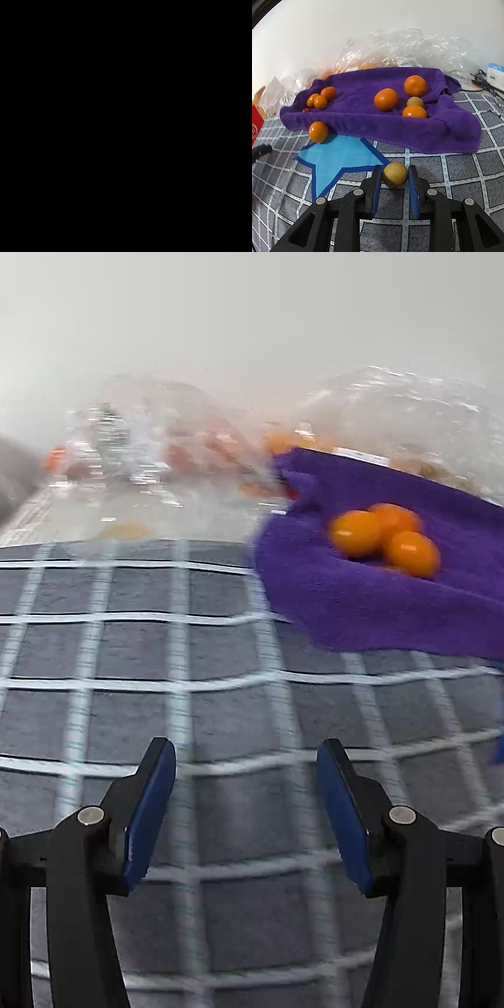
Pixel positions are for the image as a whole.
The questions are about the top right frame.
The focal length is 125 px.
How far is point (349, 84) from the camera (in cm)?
31.4
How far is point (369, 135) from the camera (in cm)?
16.6
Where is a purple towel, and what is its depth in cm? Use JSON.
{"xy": [372, 121], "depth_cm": 14.9}
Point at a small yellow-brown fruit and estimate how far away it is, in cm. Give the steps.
Location: (395, 173)
Endpoints: (395, 161), (395, 187)
Apparent size = 187 - 161 = 26 px
Physical size ~ 2.3 cm
Distance from the camera = focal length * physical size / apparent size = 125 * 2.3 / 26 = 11.1 cm
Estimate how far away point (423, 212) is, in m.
0.06
